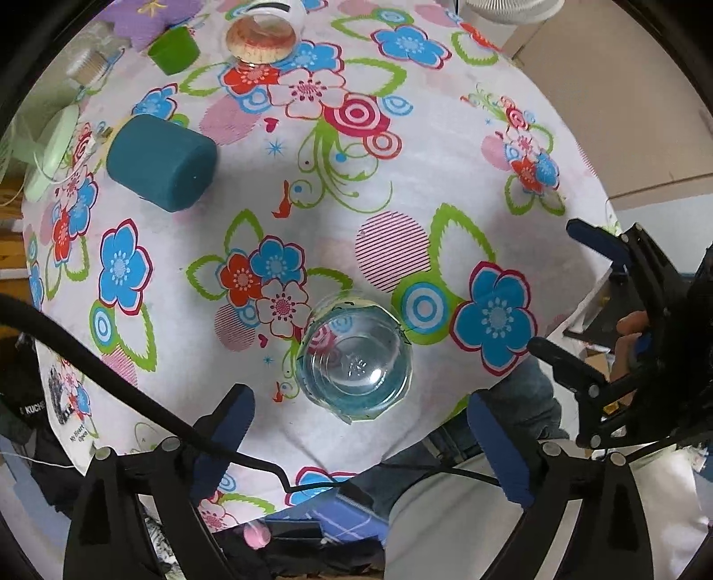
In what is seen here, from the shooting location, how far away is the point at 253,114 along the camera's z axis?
18.0 cm

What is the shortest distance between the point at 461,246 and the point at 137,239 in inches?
11.21

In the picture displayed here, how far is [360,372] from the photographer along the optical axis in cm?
13.5

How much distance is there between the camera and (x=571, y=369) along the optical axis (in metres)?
0.112

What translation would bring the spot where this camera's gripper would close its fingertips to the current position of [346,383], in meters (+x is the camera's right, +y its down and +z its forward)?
(-0.006, 0.001, 0.005)

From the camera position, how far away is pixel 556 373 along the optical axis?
4.69 inches

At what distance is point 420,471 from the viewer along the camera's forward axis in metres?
0.365

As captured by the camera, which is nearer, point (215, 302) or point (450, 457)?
point (215, 302)

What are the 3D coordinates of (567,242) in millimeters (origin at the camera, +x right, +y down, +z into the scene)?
(207, -68, 206)

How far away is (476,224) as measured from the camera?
0.200 m

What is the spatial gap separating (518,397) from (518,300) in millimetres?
227

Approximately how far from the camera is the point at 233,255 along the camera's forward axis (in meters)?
0.192

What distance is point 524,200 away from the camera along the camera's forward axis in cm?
20.0

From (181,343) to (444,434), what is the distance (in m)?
0.366

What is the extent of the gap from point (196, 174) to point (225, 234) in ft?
0.179

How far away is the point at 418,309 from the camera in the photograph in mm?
204

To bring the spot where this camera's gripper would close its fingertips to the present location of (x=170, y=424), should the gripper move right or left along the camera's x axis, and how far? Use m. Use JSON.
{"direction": "left", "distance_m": 0.055}

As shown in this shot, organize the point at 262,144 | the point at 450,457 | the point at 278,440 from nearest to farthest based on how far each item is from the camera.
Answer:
1. the point at 262,144
2. the point at 278,440
3. the point at 450,457

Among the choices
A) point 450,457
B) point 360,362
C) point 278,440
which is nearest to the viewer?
point 360,362

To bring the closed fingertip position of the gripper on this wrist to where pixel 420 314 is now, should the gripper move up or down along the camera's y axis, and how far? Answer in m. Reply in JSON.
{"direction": "up", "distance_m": 0.032}

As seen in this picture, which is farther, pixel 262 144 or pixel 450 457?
pixel 450 457

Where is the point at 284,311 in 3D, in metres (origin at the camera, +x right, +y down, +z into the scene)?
(-0.055, 0.000, 0.198)

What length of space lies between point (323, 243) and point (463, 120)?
17.1 centimetres

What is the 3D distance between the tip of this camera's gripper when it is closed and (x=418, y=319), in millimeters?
91

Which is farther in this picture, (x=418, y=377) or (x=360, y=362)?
(x=418, y=377)

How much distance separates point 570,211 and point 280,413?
33.6 cm

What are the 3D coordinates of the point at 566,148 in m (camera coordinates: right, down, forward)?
(0.232, -0.181, 0.197)
